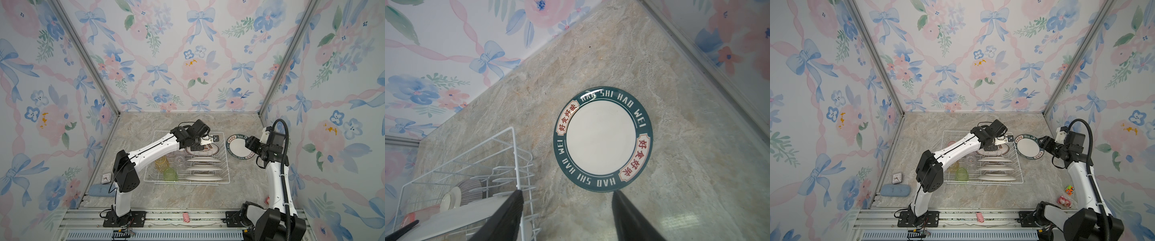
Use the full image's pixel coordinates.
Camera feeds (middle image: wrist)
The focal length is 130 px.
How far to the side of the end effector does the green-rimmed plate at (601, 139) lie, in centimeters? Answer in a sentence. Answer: The sideways correction needed to align the end effector with the green-rimmed plate at (601, 139) is 7.5 centimeters right.
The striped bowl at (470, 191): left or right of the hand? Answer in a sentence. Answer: Relative to my fingers, the striped bowl at (470, 191) is on my left.
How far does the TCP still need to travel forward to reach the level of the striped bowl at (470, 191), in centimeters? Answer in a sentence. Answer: Looking down the gripper's axis, the fingertips are behind the striped bowl at (470, 191) by 17.8 centimeters.
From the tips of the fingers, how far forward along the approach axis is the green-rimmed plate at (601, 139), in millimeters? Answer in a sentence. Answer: Depth-wise, along the approach, the green-rimmed plate at (601, 139) lies in front of the fingers by 173 millimeters.
